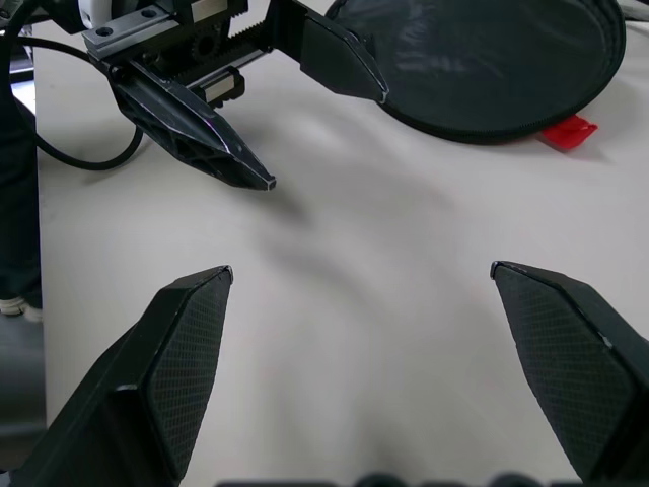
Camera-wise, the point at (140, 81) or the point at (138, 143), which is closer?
The point at (140, 81).
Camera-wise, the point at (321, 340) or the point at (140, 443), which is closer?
The point at (140, 443).
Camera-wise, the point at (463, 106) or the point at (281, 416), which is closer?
The point at (281, 416).
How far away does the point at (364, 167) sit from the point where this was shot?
About 24.4 cm.
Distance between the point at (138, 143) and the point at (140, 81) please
About 11.3 cm.
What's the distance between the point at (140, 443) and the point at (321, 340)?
About 10.9 cm.
